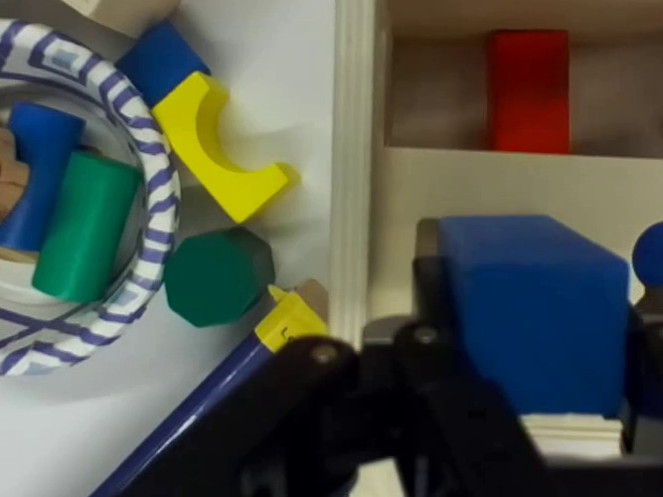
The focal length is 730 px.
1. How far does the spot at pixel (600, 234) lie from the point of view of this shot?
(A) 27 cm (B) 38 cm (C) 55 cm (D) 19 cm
(D) 19 cm
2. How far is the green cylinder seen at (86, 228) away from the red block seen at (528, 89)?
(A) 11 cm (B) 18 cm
(B) 18 cm
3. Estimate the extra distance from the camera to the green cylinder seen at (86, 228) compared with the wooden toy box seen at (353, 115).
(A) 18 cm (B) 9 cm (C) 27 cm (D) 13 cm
(D) 13 cm
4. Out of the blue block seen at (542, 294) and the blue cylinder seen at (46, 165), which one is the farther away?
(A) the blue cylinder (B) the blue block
(A) the blue cylinder
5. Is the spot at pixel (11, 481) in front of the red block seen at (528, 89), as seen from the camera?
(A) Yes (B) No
(B) No
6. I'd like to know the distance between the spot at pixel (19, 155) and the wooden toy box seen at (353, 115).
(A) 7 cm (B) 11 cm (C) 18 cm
(C) 18 cm
